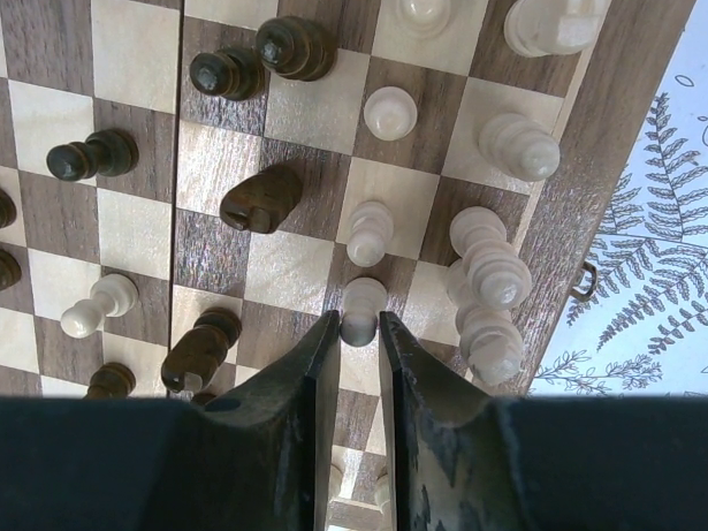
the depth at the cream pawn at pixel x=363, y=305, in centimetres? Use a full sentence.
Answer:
The cream pawn at pixel x=363, y=305 appears at a camera distance of 14.8 cm.
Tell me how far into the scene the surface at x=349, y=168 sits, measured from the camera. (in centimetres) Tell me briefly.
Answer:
The surface at x=349, y=168 sits 14.9 cm from the camera.
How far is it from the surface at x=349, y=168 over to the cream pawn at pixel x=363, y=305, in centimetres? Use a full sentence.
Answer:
In the real scene, the surface at x=349, y=168 and the cream pawn at pixel x=363, y=305 are separated by 4.5 cm, point to point.
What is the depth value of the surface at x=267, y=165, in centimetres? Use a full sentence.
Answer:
The camera is separated from the surface at x=267, y=165 by 15.1 cm.
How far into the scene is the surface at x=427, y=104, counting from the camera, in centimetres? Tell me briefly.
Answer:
The depth at the surface at x=427, y=104 is 13.9 cm.
